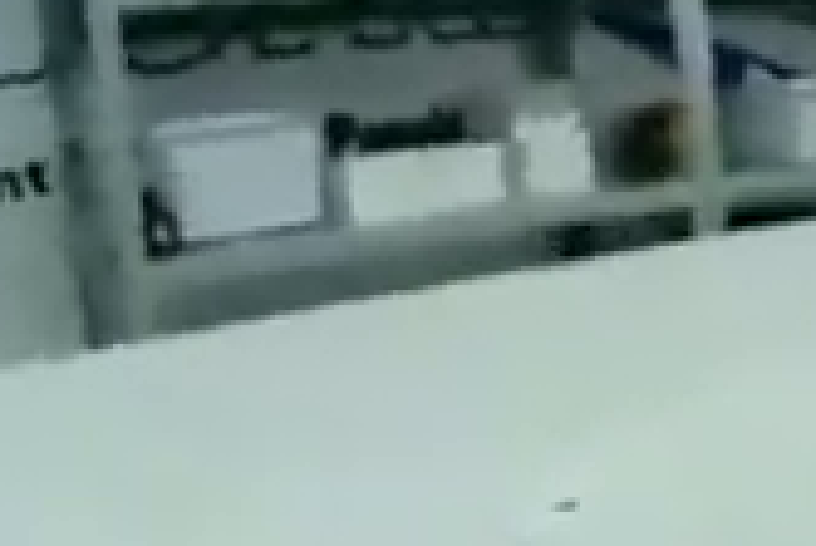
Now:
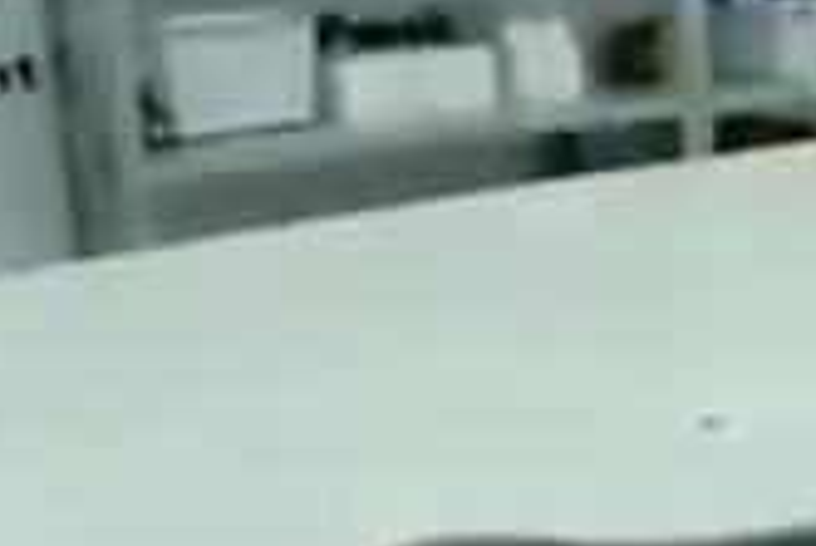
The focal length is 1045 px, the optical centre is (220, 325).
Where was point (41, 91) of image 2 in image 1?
[53, 195]
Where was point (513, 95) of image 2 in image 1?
[524, 190]
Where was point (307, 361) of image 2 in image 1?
[183, 451]
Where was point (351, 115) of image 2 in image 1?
[359, 216]
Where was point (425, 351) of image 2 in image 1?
[300, 440]
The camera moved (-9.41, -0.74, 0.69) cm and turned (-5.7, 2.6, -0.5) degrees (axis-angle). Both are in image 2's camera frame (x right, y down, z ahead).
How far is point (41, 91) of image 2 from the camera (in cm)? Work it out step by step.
Same point in image 1: (53, 195)
Lens distortion: small
Corrected for the turn = (53, 195) rotated by (5.7, -2.6, 0.5) degrees = (2, 84)
Parallax in x = 2 - 41 = -39 px
Pixels from centre = 2 - 220 = -218 px
Depth = (focal length × move right - pixels from centre × move ahead) / parallax = (1045 × (-9.41) - (-218) × 0.69) / (-39) = (-9833.45 - (-150.42)) / (-39) = -9683.03 / (-39) = 248.3 cm
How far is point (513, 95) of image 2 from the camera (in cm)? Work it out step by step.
Same point in image 1: (524, 190)
Lens distortion: too large to triangulate
Depth ≈ 260.2 cm
